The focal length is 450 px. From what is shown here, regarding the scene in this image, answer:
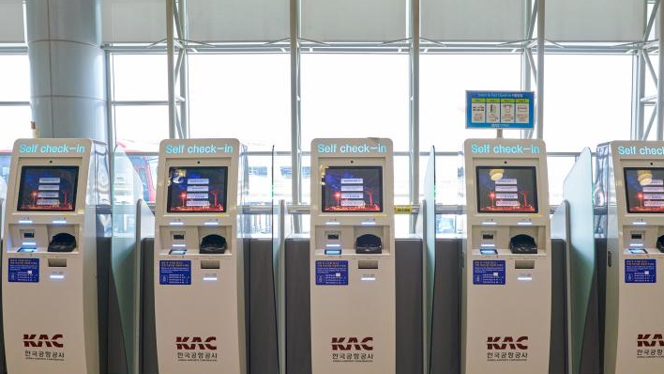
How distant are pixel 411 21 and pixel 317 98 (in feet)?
5.62

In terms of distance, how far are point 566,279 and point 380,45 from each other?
447 centimetres

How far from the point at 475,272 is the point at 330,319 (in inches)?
37.6

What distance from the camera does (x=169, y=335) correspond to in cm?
294

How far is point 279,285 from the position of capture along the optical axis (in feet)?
9.93

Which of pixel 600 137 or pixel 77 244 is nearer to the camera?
pixel 77 244

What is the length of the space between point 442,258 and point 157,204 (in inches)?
75.2

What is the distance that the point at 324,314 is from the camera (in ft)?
9.42

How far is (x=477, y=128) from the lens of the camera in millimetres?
3266

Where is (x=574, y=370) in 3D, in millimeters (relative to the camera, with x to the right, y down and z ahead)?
(1642, 1241, 2939)

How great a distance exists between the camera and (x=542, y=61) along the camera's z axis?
5.97 m

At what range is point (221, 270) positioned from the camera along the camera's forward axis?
2883mm

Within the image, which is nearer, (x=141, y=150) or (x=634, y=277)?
(x=634, y=277)

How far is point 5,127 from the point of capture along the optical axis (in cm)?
717

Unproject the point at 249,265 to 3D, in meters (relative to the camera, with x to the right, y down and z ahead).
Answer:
(-0.56, 0.54, 3.19)

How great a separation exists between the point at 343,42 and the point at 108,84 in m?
3.50

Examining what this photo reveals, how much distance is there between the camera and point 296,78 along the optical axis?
626cm

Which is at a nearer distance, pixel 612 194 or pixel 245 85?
pixel 612 194

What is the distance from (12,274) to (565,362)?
12.1 ft

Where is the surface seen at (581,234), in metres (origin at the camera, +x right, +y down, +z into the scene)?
(1.68, 0.32, 2.93)

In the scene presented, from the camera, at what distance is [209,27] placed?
6.63 meters
